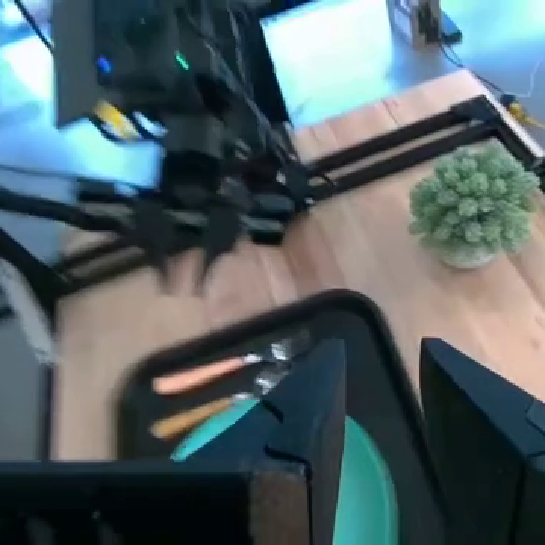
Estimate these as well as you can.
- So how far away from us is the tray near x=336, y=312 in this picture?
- Estimated at 25.2 in.
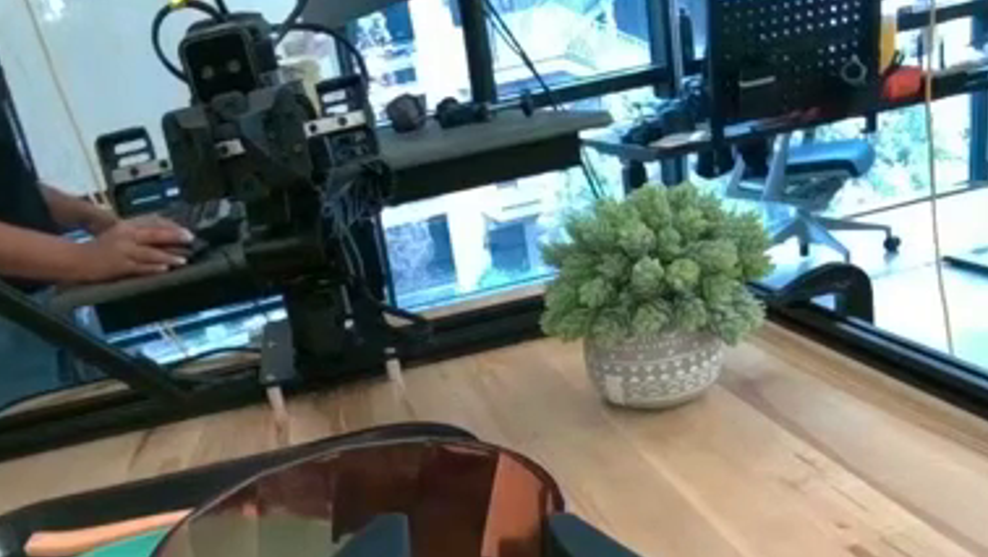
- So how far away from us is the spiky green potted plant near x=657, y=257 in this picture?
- Estimated at 21.3 in.
